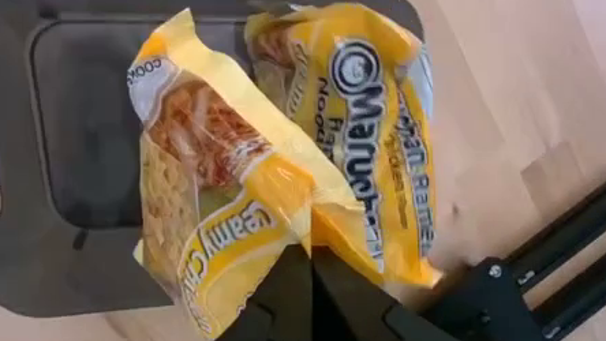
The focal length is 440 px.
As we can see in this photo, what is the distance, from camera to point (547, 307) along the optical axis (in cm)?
35.0

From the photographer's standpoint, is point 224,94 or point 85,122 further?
point 85,122

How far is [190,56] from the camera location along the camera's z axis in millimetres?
126

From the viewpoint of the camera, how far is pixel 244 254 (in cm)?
11.3

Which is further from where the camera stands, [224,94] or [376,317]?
[224,94]

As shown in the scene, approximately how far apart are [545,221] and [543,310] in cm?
6.9

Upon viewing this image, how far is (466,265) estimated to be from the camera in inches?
13.36

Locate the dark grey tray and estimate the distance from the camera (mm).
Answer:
(21,150), 246 mm

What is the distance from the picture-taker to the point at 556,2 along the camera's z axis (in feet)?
1.094

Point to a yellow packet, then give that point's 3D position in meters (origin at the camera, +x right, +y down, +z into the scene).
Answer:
(212, 178), at (-0.025, 0.002, 0.118)

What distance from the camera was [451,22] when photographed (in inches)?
12.29

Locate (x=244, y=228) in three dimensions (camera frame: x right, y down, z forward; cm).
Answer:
(-1.5, 1.5, 11.3)

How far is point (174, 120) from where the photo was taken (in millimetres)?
127

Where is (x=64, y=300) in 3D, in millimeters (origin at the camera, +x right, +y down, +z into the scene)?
(-148, 81, 262)

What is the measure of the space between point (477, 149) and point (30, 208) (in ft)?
0.982

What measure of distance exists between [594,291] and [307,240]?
0.347 metres

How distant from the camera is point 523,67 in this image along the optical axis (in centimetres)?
33.3

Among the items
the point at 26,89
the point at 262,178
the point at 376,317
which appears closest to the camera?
the point at 376,317

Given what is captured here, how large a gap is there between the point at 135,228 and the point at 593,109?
34.7 cm
